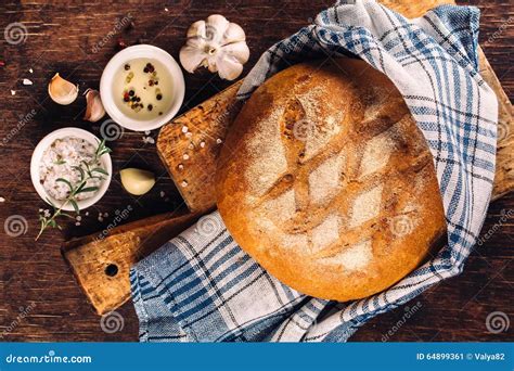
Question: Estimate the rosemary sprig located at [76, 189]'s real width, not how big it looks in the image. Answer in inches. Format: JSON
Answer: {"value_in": 1.4}

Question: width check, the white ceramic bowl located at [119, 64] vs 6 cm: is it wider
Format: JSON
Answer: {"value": true}

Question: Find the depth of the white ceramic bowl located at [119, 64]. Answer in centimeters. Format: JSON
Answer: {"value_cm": 96.1}

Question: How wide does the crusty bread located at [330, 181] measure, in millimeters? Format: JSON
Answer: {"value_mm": 204}

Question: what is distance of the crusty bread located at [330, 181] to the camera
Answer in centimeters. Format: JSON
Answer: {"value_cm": 84.1}

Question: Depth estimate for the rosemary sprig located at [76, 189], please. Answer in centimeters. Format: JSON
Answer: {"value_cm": 95.2}

